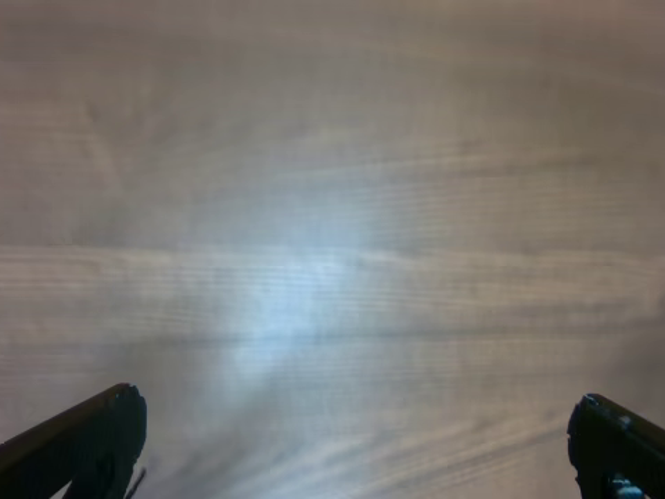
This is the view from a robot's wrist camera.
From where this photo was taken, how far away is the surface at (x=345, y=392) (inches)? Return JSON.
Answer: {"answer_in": 15}
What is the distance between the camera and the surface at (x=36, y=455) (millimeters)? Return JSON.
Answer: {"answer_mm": 68}
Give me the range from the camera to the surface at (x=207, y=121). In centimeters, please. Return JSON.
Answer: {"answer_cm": 41}
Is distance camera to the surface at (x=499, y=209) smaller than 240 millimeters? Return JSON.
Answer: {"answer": false}
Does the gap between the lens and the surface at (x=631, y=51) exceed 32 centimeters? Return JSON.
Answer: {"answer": true}
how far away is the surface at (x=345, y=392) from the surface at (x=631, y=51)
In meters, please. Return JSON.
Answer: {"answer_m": 0.58}
